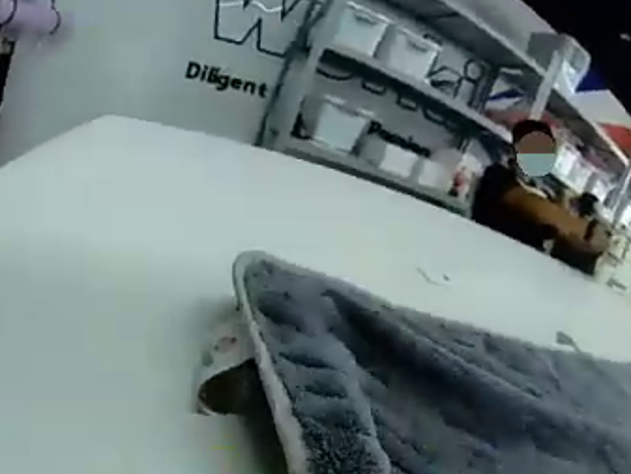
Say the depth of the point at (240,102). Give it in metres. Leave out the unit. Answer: 2.43
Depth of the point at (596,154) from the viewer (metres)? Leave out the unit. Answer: 3.44
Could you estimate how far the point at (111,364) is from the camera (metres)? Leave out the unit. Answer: 0.14
